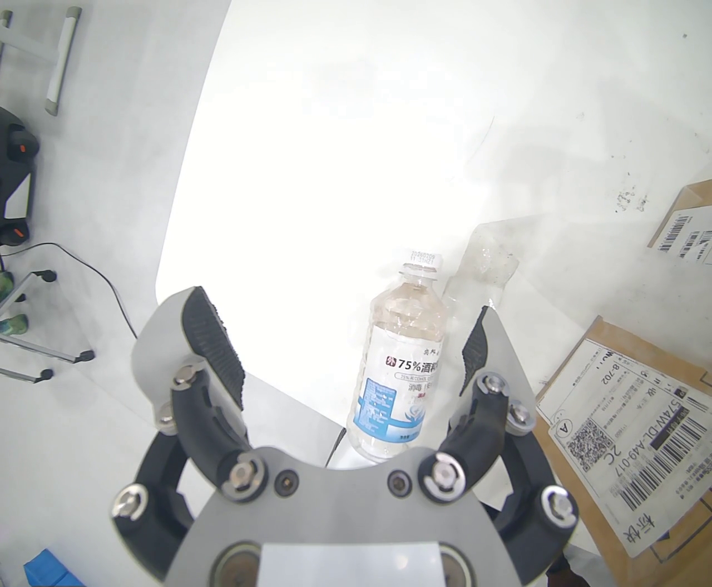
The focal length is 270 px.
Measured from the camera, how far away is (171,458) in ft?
0.248

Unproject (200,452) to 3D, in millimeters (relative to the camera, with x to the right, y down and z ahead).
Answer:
(-38, 41, 67)

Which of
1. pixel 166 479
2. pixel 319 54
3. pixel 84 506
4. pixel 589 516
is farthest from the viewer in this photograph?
pixel 84 506

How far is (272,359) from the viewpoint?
303mm

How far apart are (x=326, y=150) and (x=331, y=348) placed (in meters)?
0.195

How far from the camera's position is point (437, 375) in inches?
10.22

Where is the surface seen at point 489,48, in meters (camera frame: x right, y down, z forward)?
(0.115, -0.200, 0.199)

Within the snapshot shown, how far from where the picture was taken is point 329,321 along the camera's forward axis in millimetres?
277

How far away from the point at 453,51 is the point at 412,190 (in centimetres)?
11.6

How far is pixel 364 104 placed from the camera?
230mm

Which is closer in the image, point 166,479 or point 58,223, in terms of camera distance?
point 166,479

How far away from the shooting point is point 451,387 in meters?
0.259

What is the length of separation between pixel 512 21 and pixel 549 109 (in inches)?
3.04

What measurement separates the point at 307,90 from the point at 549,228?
24.7 centimetres

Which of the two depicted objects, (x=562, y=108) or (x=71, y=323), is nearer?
(x=562, y=108)

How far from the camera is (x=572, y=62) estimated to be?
18.6cm

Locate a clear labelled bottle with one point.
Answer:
[399, 366]

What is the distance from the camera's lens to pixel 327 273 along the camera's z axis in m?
0.268
